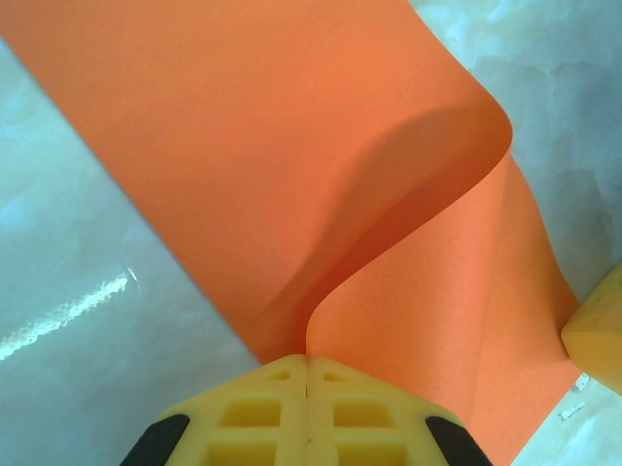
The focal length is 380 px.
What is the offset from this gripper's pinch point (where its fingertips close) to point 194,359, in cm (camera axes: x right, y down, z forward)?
(-2.8, -0.4, 0.1)

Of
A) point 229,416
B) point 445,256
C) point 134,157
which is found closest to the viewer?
point 229,416

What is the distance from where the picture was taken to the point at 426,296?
10.9cm

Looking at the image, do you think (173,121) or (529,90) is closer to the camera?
(173,121)

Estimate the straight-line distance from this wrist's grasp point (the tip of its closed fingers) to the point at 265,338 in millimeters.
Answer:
15

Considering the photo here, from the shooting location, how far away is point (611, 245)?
138mm

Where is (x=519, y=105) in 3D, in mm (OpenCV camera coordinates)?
(71, -43, 124)

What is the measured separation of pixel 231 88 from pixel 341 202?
0.041 meters

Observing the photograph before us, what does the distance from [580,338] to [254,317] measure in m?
0.101

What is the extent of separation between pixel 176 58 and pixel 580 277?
147 mm

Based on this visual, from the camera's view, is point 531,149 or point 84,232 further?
point 531,149

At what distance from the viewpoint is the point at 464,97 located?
118 millimetres

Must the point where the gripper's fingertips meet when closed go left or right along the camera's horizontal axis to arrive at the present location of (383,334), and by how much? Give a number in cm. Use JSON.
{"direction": "right", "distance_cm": 2.1}

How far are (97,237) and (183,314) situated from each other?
0.088 ft

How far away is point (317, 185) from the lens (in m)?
0.105

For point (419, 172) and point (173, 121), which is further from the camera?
point (419, 172)

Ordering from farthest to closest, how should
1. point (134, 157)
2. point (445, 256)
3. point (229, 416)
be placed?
point (445, 256), point (134, 157), point (229, 416)

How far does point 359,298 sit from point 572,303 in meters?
0.082

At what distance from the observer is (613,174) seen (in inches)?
5.42

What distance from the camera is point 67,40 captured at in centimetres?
8.5

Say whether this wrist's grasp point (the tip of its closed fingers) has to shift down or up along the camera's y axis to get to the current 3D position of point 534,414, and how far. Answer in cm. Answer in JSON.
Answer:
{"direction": "down", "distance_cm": 2.6}

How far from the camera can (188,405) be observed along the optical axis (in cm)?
6.7

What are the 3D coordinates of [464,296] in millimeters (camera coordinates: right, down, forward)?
(47, 18, 113)

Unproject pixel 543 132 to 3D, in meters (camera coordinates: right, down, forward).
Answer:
(0.081, -0.035, 0.128)

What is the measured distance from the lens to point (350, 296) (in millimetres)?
105

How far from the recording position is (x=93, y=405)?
88 mm
